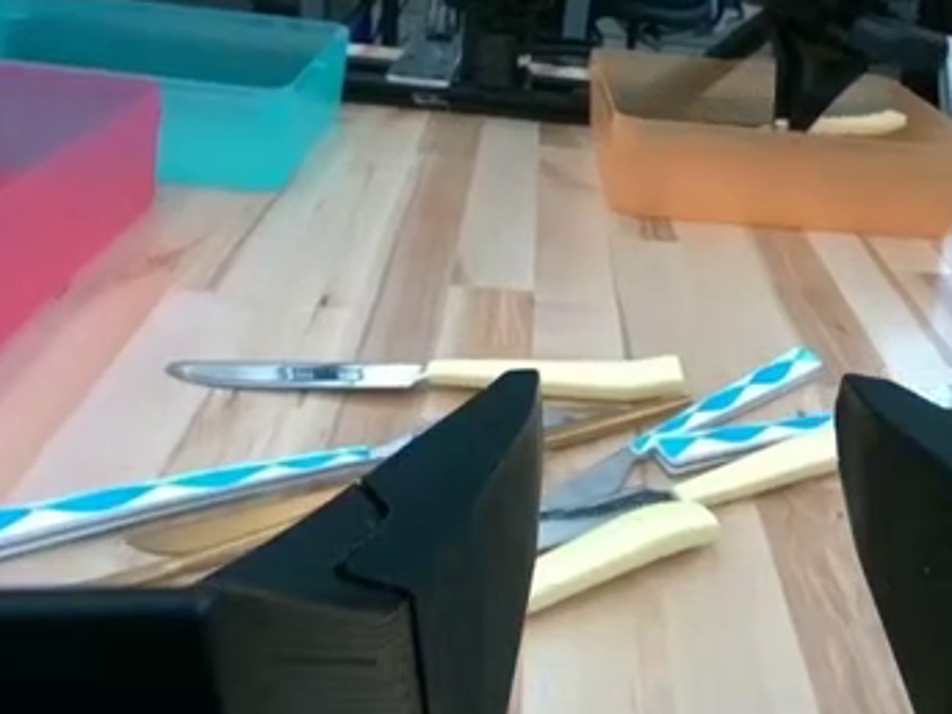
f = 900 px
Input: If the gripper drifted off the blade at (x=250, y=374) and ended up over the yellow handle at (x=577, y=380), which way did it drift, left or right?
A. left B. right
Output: B
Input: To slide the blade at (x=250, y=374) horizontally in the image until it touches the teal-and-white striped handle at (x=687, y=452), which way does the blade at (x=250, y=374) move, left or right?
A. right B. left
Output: A
